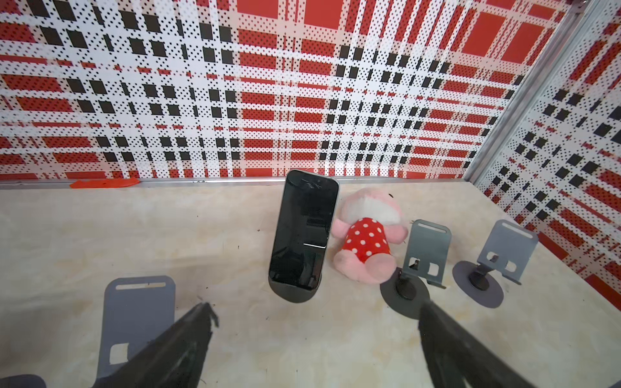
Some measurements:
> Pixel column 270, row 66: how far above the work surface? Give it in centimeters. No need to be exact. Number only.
23
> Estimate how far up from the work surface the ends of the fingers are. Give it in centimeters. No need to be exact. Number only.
23
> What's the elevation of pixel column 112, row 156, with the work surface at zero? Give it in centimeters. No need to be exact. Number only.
3
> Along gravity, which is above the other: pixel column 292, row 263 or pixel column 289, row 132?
pixel column 289, row 132
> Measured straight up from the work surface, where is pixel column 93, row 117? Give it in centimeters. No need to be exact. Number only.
11
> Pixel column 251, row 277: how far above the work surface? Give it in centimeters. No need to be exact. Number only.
0
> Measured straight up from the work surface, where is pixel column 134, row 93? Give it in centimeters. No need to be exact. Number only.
16
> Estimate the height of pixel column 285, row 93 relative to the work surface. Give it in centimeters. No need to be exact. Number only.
18
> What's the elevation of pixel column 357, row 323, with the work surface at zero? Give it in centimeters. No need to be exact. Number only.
0
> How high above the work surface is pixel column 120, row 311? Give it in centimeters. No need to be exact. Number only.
10
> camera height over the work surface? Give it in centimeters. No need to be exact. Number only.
32
